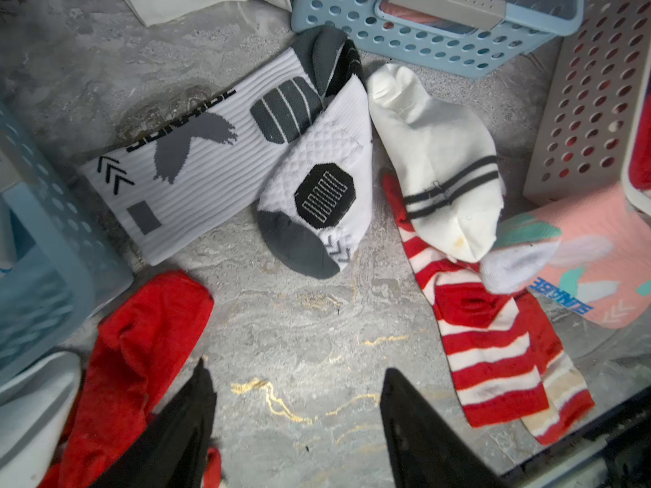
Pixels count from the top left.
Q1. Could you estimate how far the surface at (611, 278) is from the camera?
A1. 280 mm

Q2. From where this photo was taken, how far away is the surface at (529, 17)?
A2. 194 mm

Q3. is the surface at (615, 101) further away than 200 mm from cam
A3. Yes

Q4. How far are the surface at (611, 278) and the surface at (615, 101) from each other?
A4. 146 mm

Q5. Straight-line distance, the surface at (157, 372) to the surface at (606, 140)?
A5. 379 mm

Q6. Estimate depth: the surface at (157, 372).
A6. 182 mm

